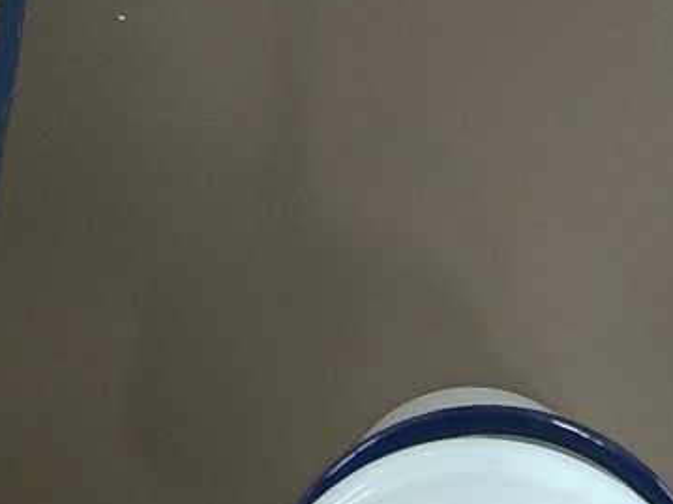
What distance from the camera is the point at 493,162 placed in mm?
305

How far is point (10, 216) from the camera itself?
0.324 meters

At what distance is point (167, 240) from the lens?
318mm

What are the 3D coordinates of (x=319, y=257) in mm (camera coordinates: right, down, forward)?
(-6, 2, 311)

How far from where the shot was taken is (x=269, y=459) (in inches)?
12.24

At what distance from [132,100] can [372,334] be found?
12.1cm

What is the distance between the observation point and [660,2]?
0.986ft

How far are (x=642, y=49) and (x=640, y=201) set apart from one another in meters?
0.054

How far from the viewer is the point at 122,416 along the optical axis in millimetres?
317

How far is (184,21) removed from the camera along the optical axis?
0.319 meters

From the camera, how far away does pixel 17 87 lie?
0.325m

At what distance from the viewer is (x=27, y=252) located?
1.059 feet

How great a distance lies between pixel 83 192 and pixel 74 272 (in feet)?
0.095

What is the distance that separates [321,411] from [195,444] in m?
0.046

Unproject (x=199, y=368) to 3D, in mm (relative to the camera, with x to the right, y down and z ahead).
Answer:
(-48, 41, 315)

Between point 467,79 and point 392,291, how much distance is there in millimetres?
80

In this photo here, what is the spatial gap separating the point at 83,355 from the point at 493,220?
15.4 cm

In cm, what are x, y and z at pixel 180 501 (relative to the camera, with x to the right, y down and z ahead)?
(-5.5, 8.8, 31.4)
